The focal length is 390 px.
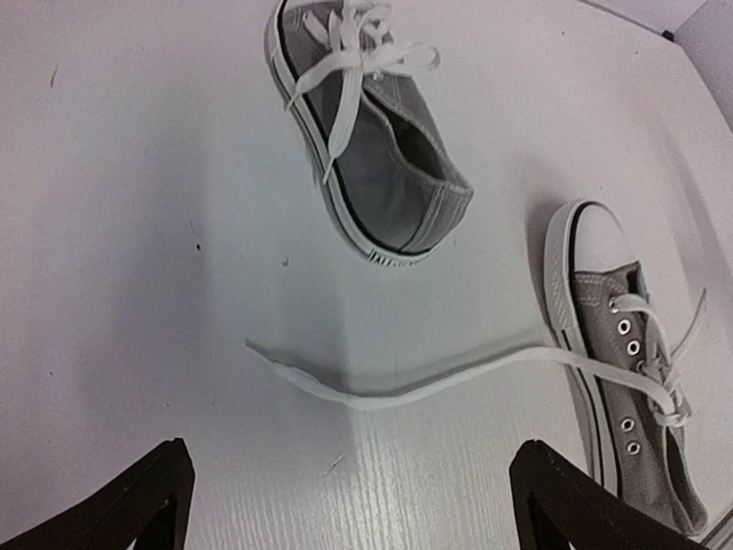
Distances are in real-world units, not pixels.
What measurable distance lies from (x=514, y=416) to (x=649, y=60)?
0.575 meters

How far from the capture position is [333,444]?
0.199 m

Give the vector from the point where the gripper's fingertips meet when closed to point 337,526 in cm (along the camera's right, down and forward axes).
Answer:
(-1.1, 9.2, 9.1)

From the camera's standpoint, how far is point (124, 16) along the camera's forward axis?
0.262 metres

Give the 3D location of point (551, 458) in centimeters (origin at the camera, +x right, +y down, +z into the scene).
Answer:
(4.7, 4.6, 7.8)

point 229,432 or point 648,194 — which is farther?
point 648,194

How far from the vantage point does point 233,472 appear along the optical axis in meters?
0.183

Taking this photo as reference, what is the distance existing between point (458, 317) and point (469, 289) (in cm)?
2.0

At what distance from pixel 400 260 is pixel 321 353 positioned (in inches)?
2.68

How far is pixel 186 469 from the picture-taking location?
0.301 feet

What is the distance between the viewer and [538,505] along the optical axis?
7.8cm

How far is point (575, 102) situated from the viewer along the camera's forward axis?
328 mm

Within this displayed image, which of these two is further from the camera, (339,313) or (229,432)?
(339,313)

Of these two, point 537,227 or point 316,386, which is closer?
point 316,386

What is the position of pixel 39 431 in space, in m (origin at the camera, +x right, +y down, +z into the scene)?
(-0.187, 0.097, 0.163)

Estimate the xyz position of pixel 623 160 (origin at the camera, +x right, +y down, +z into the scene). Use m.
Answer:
(0.268, -0.107, 0.319)

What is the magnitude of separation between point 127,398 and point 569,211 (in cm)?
29.9

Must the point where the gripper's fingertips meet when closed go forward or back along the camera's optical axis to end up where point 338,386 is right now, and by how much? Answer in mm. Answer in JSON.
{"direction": "forward", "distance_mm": 115}

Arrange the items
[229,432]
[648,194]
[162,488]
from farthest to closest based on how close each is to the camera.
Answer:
[648,194], [229,432], [162,488]

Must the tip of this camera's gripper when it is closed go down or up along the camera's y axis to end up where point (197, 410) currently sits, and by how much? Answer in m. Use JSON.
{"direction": "down", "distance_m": 0.025}

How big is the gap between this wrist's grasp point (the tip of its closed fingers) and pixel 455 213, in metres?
0.122

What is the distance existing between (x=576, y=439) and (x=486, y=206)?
0.585 ft

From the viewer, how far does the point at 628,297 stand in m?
0.200

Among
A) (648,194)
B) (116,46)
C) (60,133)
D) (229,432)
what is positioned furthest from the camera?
(648,194)

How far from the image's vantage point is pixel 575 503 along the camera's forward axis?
2.41 inches

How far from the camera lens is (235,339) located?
0.674 ft

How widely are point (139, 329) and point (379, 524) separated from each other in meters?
0.175
